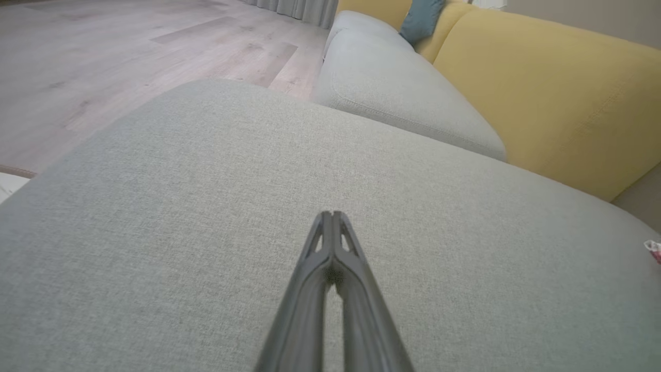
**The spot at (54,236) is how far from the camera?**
16.9 centimeters

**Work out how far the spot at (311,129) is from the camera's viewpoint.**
35.7 centimeters

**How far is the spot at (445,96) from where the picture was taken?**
80.7 centimeters

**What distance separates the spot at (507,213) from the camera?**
33.0 centimeters

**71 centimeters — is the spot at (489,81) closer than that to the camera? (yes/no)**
no

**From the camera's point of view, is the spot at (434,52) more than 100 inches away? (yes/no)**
no

